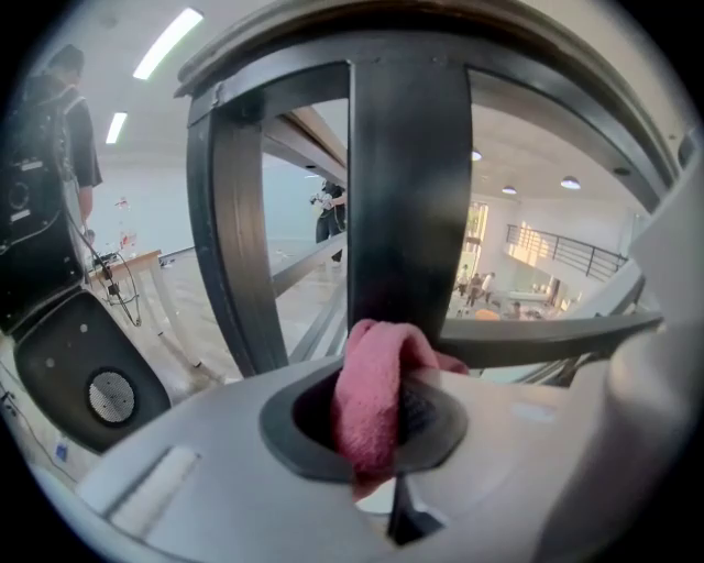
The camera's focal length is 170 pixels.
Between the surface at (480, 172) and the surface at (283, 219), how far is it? about 25 feet
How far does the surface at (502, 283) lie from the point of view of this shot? about 23 feet
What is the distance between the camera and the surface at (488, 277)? about 23 feet
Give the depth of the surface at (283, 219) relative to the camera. about 16 feet
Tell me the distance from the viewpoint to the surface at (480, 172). about 17 feet
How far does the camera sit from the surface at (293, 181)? about 14 feet
